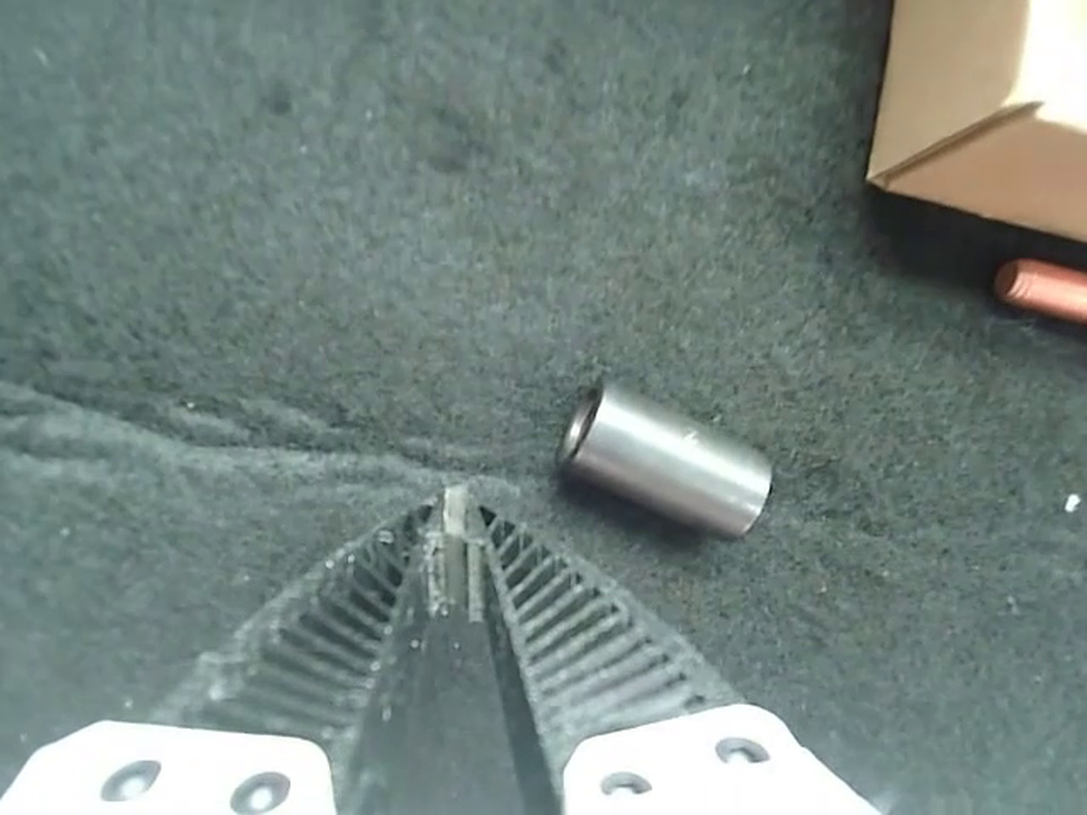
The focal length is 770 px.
1. The unjoined loose sleeve width in centimetres? Just the number.
1.7
2. Longest visible extent of the unjoined loose sleeve in centimetres? Just the number.
3.5
